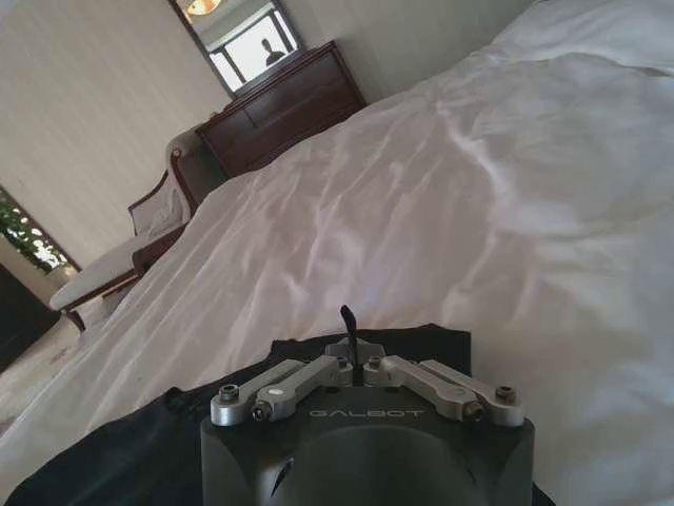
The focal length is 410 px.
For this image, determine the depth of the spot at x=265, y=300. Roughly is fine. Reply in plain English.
56cm or so.
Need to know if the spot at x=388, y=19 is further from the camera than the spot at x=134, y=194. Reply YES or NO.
NO.
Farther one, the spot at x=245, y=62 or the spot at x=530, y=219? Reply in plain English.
The spot at x=245, y=62 is further.
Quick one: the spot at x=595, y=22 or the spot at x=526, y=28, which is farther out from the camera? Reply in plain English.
the spot at x=526, y=28
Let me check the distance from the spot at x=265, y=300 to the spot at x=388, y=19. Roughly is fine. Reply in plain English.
roughly 300cm
